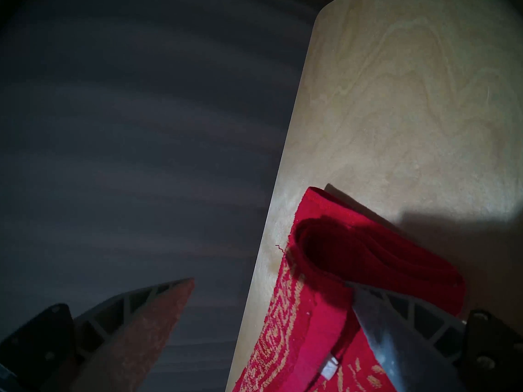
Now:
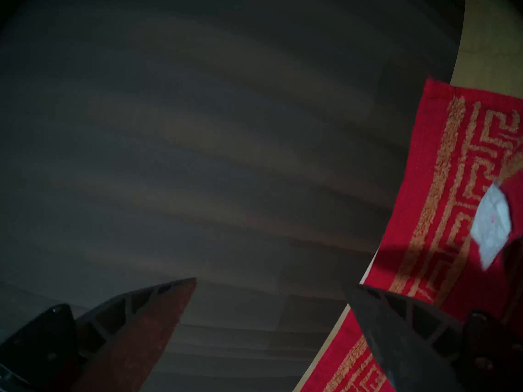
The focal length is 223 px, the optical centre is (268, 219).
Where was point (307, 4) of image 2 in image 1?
[222, 57]
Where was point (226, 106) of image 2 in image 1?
[164, 157]
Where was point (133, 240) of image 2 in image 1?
[101, 279]
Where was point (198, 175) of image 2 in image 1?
[148, 217]
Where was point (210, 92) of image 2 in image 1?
[148, 147]
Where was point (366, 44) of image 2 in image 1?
[281, 84]
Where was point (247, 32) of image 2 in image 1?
[173, 91]
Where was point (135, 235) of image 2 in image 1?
[102, 275]
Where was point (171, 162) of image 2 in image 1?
[124, 209]
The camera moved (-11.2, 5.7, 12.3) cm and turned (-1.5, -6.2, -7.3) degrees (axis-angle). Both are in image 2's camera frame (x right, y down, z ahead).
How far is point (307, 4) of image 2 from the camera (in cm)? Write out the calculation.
Same point in image 1: (222, 57)
Lens distortion: too large to triangulate
Estimated depth ≈ 50.8 cm
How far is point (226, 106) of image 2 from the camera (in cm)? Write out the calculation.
Same point in image 1: (164, 157)
Lens distortion: small
Without the rotation = (164, 157) rotated by (1.5, 6.2, 7.3) degrees = (200, 143)
Shift in y = 143 − 106 = 37 px
Pixels from centre = 143 − 219 = -76 px
Depth = (focal length × move down − pixels from centre × move ahead) ÷ shift = (223 × 5.7 − (-76) × 12.3) ÷ 37 = (1271.1 − (-934.8)) ÷ 37 = 2205.9 ÷ 37 = 59.6 cm
